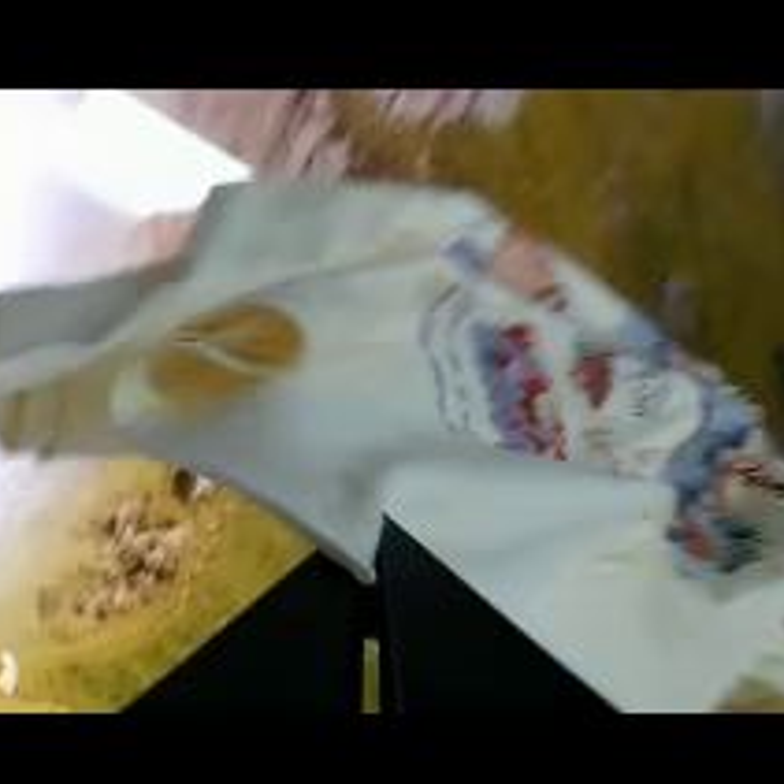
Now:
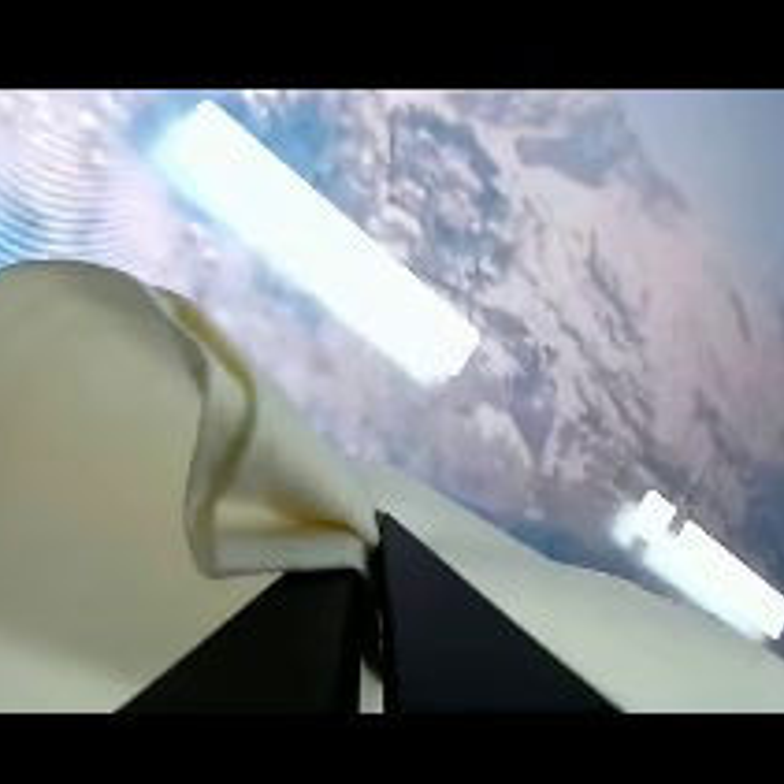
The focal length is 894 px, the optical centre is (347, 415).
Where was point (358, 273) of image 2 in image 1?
[134, 111]
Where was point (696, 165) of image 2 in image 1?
out of view
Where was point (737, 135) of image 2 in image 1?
out of view
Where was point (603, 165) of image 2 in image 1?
out of view
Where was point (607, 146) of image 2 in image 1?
out of view
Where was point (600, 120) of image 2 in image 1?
out of view
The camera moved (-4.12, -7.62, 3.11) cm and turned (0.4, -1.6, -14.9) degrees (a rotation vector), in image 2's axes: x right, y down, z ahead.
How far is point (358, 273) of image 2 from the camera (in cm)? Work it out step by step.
Same point in image 1: (134, 111)
Lens distortion: small
With the camera's turn undone = (134, 111) rotated by (-0.4, 1.6, 14.9) degrees = (244, 78)
Parallax in y = 78 - 273 = -195 px
Pixels from centre = 78 - 415 = -337 px
Depth = (focal length * move down - pixels from centre * move ahead) / parallax = (894 * (-7.62) - (-337) * 3.11) / (-195) = (-6812.28 - (-1048.07)) / (-195) = -5764.21 / (-195) = 29.6 cm
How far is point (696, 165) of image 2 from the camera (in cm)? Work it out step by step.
Same point in image 1: out of view, so can't triangulate
Depth by eye: about 36.5 cm
